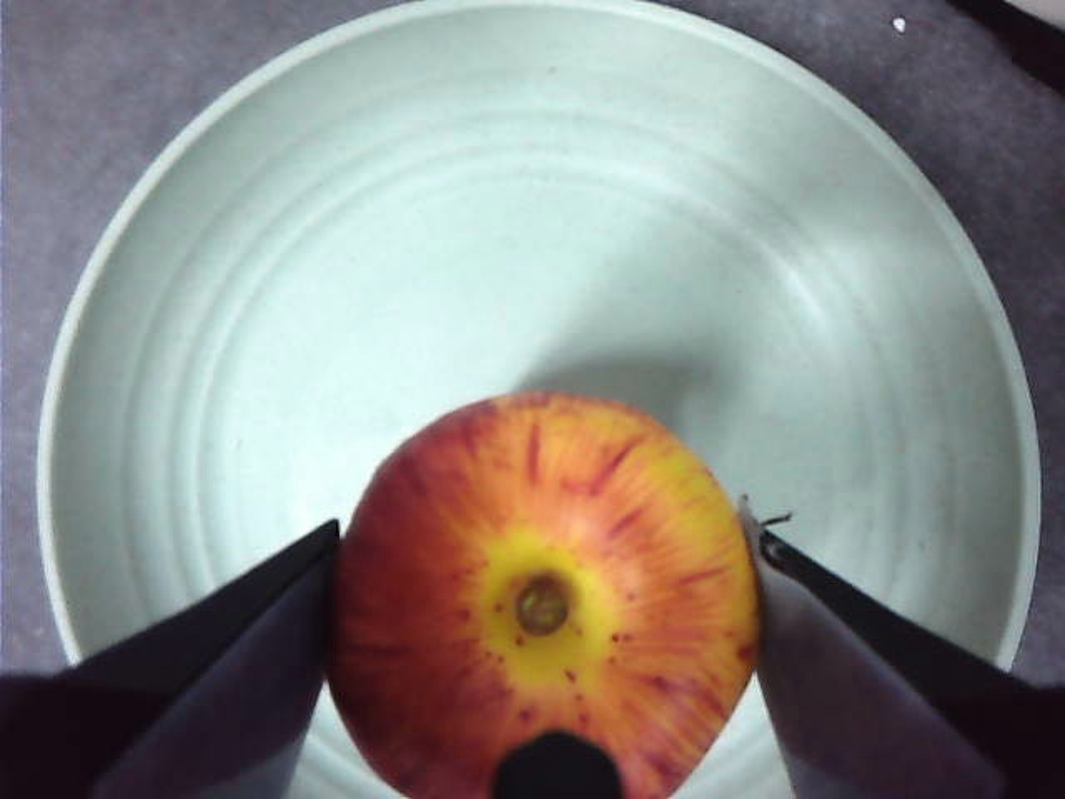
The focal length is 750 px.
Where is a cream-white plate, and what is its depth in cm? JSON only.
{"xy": [453, 203], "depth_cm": 16.8}
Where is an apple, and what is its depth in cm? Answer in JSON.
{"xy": [544, 573], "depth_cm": 10.3}
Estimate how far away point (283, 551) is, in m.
0.114
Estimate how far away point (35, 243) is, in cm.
18.4
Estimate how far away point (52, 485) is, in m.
0.158
